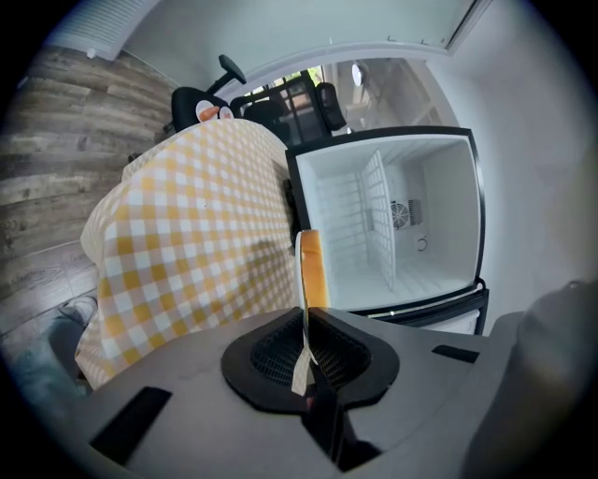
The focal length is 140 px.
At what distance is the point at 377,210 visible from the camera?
36.0cm

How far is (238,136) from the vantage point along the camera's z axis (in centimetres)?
18.2

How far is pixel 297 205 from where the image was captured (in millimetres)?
289

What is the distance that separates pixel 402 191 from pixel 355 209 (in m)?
0.175

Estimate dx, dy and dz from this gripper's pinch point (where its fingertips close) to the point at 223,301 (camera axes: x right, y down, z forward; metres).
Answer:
(-0.082, 0.006, 0.006)

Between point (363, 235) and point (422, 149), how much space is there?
1.030 ft

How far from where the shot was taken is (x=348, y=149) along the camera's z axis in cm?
25.0

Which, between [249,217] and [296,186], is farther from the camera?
[296,186]

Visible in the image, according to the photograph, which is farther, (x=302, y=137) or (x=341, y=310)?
(x=302, y=137)

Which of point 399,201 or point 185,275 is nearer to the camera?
point 185,275

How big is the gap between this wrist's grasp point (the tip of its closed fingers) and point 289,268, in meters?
0.170

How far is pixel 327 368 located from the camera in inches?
3.00

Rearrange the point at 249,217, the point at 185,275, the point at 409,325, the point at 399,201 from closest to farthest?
the point at 185,275, the point at 249,217, the point at 409,325, the point at 399,201

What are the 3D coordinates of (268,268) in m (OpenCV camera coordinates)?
(-0.051, 0.045, 0.206)

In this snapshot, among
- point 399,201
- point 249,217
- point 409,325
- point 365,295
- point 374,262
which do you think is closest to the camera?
point 249,217

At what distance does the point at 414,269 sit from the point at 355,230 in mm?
237

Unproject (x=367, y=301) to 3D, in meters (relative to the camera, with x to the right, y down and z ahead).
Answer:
(0.164, 0.161, 0.322)

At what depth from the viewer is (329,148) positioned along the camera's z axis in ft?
0.819

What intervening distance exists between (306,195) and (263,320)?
248mm

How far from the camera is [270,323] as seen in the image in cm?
8.1

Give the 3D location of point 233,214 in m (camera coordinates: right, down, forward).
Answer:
(-0.081, -0.028, 0.154)

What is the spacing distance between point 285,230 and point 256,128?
22.8 centimetres

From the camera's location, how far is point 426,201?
39.1 centimetres

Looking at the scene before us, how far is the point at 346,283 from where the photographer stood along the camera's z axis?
1.412 feet

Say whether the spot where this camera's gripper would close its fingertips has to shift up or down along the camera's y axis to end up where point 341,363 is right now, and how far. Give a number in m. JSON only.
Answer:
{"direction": "down", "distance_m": 0.020}

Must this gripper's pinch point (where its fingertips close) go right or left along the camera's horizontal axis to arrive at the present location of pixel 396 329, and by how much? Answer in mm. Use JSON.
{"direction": "right", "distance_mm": 44}

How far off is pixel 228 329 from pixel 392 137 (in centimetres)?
36.8
